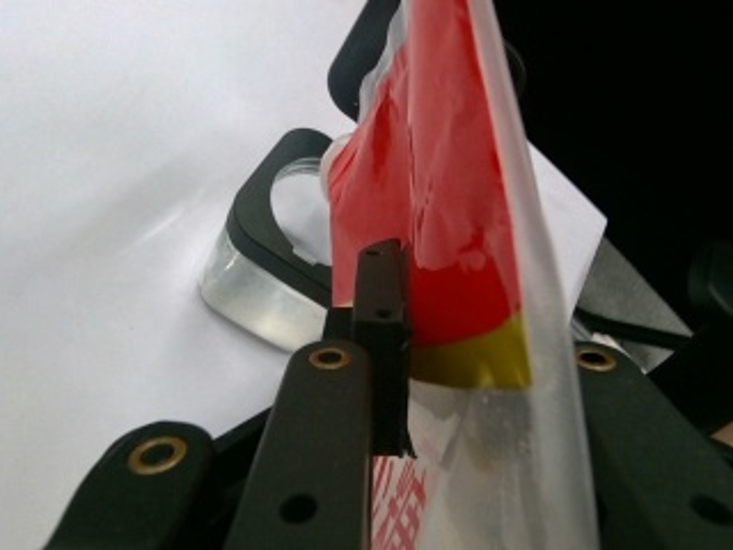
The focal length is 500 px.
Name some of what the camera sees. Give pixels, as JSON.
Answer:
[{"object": "jar", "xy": [264, 285]}]

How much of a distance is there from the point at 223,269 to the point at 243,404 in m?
0.069

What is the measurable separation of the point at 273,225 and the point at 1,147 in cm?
15.5

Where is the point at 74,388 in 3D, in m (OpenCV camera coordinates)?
(-0.128, 0.050, 0.221)

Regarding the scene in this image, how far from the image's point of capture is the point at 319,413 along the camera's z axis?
65mm

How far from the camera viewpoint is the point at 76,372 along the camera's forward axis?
8.80 inches

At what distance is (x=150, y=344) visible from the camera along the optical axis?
0.242 metres

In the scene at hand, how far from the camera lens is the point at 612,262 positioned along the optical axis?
1.451m

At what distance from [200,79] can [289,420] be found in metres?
0.311

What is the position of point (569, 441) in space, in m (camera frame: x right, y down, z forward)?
(0.026, 0.022, 0.064)

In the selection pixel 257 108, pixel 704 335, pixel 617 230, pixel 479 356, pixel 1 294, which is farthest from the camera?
pixel 617 230

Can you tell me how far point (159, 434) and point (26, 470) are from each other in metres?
0.184

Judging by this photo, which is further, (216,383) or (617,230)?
(617,230)

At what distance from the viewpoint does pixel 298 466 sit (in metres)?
0.057

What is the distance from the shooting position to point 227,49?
34.3 cm

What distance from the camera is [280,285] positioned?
21.3 centimetres

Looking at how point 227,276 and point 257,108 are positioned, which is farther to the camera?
point 257,108

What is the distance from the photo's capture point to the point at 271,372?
0.264 metres
